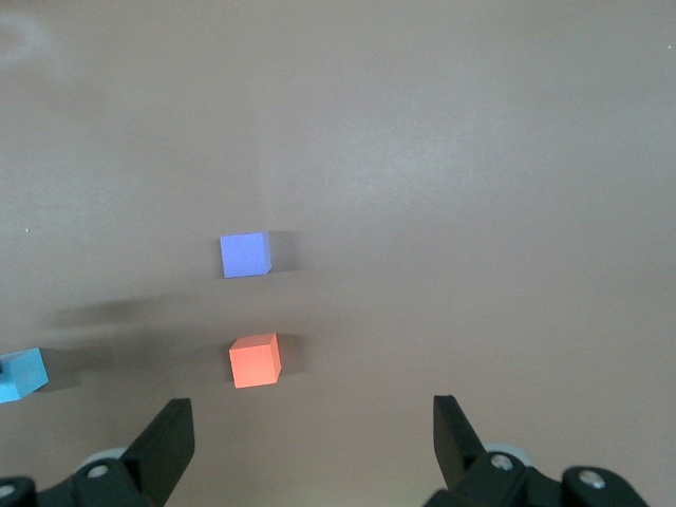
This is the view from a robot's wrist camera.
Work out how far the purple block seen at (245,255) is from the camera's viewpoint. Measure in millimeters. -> 577 mm
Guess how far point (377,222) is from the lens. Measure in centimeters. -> 64 cm
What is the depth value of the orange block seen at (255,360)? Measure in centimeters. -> 60 cm
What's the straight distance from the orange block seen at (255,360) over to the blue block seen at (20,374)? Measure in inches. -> 14 in
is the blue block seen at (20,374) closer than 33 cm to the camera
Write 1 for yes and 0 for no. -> 0
